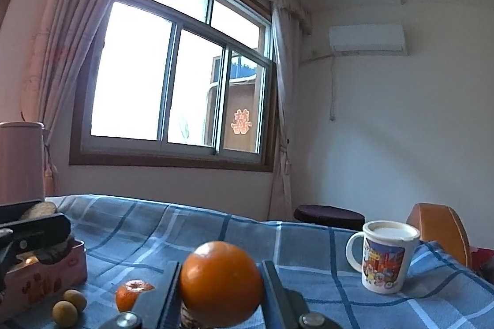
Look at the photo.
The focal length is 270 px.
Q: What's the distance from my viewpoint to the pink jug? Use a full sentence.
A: Seen from the camera, the pink jug lies at a depth of 0.439 m.
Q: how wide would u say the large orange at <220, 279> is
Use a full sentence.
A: Side to side, the width of the large orange at <220, 279> is about 0.031 m.
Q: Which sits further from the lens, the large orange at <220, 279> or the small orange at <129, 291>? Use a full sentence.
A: Of the two, the small orange at <129, 291> and the large orange at <220, 279>, the farther is the small orange.
